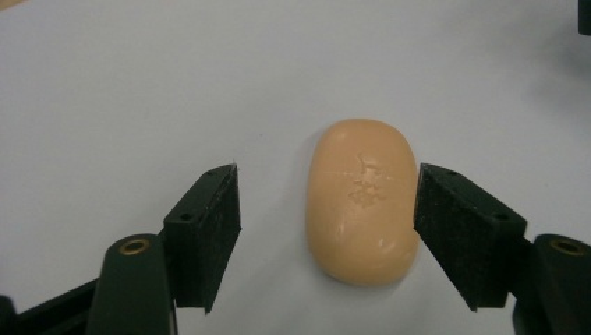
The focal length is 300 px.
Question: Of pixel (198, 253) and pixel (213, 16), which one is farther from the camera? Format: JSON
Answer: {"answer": "pixel (213, 16)"}

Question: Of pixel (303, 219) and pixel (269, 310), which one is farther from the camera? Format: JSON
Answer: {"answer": "pixel (303, 219)"}

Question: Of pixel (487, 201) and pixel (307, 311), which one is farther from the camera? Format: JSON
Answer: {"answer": "pixel (307, 311)"}

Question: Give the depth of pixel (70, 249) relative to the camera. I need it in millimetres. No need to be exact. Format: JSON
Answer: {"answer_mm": 161}

